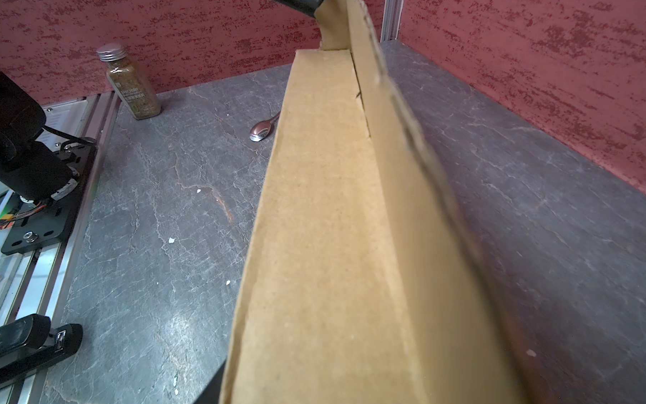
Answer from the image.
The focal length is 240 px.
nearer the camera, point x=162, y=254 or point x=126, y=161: Point x=162, y=254.
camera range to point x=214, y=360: 23 cm.
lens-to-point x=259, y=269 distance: 8 cm.
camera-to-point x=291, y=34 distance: 63 cm.
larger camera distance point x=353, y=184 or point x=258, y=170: Point x=258, y=170.
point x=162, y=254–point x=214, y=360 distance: 14 cm.
